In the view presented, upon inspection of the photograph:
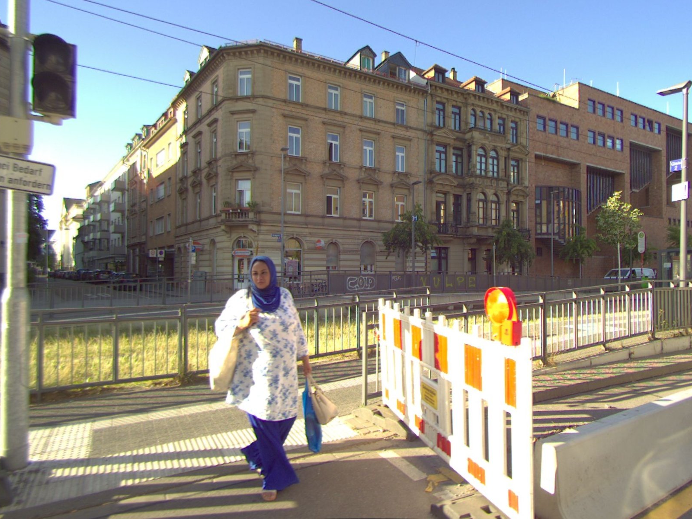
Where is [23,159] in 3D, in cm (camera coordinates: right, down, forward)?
(-233, -69, 323)

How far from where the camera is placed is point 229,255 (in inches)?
1147

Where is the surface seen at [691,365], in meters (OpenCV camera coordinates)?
(5.31, 1.57, 6.23)

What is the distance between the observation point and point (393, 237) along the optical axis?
29.8 m

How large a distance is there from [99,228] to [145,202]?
977 inches

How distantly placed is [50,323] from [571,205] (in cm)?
4982

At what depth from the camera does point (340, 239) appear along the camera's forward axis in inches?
1231

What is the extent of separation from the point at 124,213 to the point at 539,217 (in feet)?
166

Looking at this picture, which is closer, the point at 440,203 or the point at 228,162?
the point at 228,162

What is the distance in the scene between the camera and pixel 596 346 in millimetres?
6308

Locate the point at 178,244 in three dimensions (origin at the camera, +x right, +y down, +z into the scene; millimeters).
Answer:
(-14208, -1209, 37262)

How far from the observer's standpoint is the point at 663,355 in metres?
6.47

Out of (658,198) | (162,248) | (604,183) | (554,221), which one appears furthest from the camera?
(658,198)

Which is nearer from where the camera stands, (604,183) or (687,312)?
(687,312)

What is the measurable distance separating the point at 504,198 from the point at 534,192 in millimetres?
4556

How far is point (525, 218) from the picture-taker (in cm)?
4039

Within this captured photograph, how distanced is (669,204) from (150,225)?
63150 millimetres

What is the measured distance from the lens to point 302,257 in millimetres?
30133

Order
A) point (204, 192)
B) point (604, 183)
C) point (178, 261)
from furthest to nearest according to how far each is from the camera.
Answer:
point (604, 183) > point (178, 261) > point (204, 192)

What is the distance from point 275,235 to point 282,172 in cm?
412

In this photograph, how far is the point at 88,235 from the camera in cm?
7933

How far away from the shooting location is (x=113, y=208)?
2326 inches

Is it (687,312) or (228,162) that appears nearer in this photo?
(687,312)
